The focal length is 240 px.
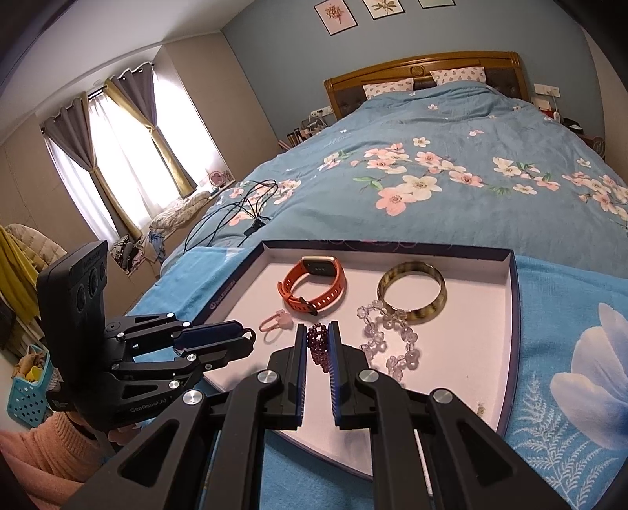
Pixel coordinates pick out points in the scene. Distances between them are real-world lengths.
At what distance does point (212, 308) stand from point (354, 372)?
0.754 ft

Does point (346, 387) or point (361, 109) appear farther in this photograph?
point (361, 109)

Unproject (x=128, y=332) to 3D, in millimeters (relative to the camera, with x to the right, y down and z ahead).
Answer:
(-166, 54, 161)

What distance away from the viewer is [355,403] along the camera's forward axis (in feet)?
0.229

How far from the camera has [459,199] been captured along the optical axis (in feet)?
1.224

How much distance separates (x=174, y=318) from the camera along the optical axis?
194 mm

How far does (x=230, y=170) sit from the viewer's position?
2.267 meters

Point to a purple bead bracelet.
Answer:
[316,345]

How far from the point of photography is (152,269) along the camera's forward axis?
1.760 meters

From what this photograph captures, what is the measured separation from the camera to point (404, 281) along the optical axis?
0.213 m

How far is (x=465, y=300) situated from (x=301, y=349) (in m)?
0.152

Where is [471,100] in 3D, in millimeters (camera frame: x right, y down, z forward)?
(957, -1047, 955)

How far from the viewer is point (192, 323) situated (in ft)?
0.814

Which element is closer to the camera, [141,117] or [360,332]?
[360,332]

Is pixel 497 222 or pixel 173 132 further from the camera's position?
pixel 173 132

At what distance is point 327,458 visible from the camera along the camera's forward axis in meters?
0.106

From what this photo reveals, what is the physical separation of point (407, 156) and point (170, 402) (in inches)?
27.94
